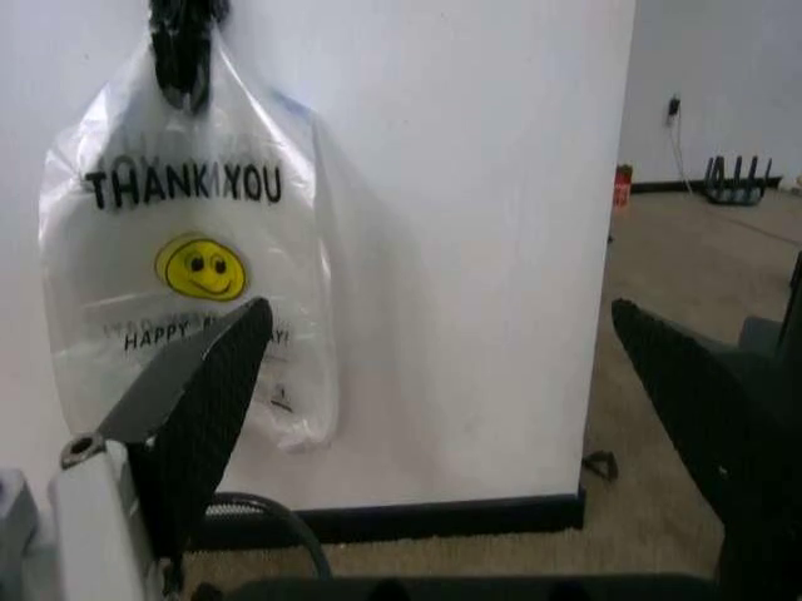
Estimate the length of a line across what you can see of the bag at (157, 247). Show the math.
True span: about 27.7 cm
Opposite edges: (42, 259), (316, 232)
Span in pixels = sqrt((316 - 42)^2 + (259 - 232)^2) = 275 px
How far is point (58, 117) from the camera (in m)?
0.475
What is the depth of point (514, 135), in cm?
49.4
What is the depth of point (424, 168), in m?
0.502
